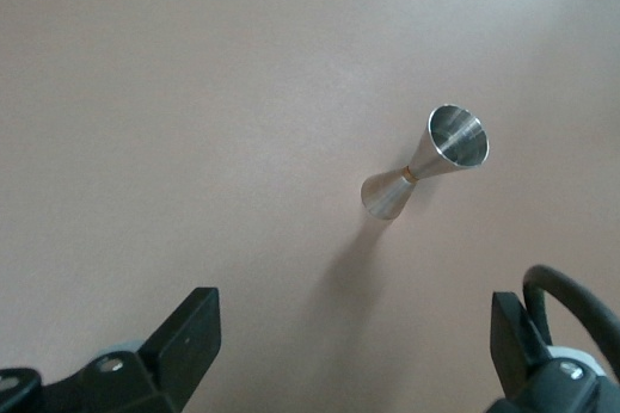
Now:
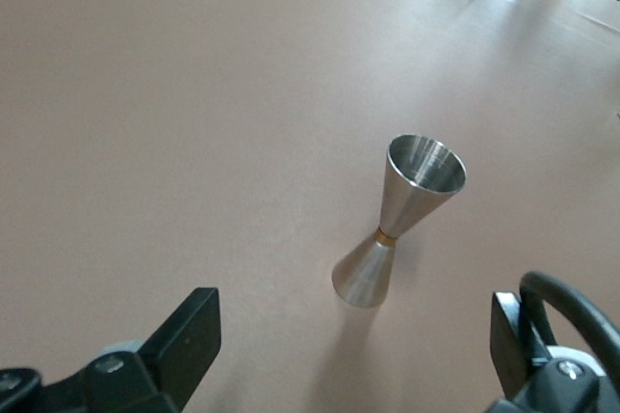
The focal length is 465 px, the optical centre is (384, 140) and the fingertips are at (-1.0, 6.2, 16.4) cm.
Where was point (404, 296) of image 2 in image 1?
[415, 218]
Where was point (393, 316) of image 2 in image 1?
[402, 232]
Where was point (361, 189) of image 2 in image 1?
[404, 115]
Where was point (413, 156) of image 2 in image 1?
[451, 122]
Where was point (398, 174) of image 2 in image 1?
[430, 139]
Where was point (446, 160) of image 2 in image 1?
[477, 135]
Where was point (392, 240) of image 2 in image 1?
[415, 179]
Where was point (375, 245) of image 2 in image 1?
[401, 178]
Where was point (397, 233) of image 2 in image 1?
[420, 176]
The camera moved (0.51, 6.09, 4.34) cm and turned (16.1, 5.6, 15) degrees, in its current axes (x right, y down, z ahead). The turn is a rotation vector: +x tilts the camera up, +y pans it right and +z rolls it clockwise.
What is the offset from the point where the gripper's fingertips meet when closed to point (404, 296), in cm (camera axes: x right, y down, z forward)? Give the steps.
Same point in image 1: (415, 218)
Lens distortion: small
Corrected for the turn = (415, 218) rotated by (-16.1, -5.6, -15) degrees = (409, 355)
Shift in y = 355 - 296 = 59 px
Pixels from centre = 355 - 140 = 215 px
Depth = (focal length * move down - pixels from centre * move ahead) / shift = (465 * 6.09 - 215 * 4.34) / 59 = (2831.85 - 933.1) / 59 = 1898.75 / 59 = 32.2 cm
Right of the camera = (x - centre x) * depth / focal length = (404 - 384) * 32.2 / 465 = 1.4 cm
Down from the camera = (y - centre y) * depth / focal length = (296 - 140) * 32.2 / 465 = 10.8 cm
Offset = (right, down, depth) - fingertips = (1.4, 10.8, 32.2) - (-1.0, 6.2, 16.4) = (2.4, 4.6, 15.8) cm
Between the fingers? no
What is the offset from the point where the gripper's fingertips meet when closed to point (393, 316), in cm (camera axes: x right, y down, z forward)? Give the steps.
Same point in image 1: (402, 232)
Lens distortion: small
Corrected for the turn = (402, 232) rotated by (-16.1, -5.6, -15) degrees = (400, 375)
Shift in y = 375 - 316 = 59 px
Pixels from centre = 375 - 140 = 235 px
Depth = (focal length * move down - pixels from centre * move ahead) / shift = (465 * 6.09 - 235 * 4.34) / 59 = (2831.85 - 1019.9) / 59 = 1811.95 / 59 = 30.7 cm
Right of the camera: about 0.6 cm
Down from the camera: about 11.8 cm
Offset = (right, down, depth) - fingertips = (0.6, 11.8, 30.7) - (-1.0, 6.2, 16.4) = (1.6, 5.6, 14.3) cm
Between the fingers? no
